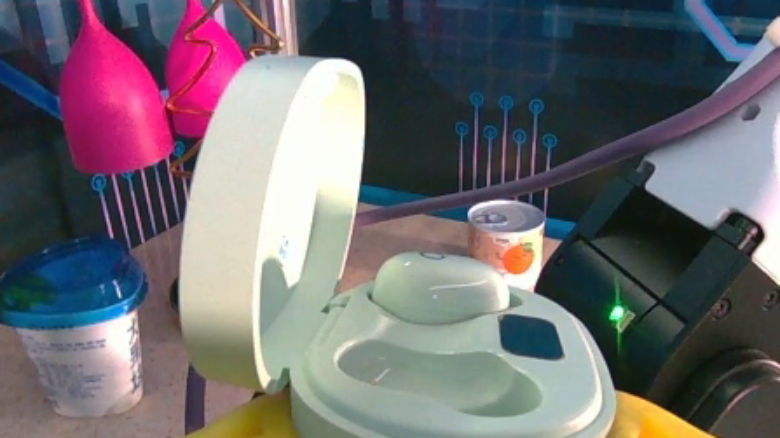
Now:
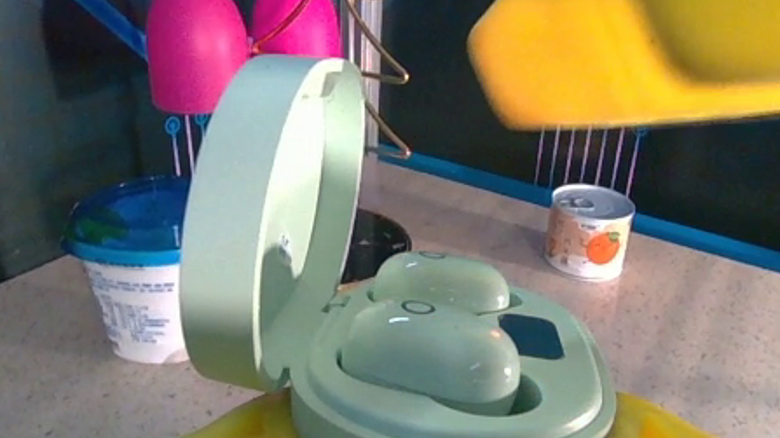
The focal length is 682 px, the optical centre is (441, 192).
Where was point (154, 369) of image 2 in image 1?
[95, 422]
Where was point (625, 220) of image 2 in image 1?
[537, 231]
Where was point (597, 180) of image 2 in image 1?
[514, 194]
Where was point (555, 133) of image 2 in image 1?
[473, 152]
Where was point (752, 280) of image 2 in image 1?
hidden
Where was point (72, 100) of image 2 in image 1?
out of view
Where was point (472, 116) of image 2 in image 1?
[394, 141]
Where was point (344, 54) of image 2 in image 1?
hidden
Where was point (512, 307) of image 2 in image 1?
on the gripper
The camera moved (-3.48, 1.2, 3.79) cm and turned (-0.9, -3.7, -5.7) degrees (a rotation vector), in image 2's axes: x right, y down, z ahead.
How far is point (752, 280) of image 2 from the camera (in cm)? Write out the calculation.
Same point in image 1: hidden, so can't triangulate
Depth by eye ≈ 62.9 cm
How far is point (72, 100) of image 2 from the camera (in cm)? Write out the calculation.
Same point in image 1: out of view, so can't triangulate
Depth by eye ≈ 57.1 cm
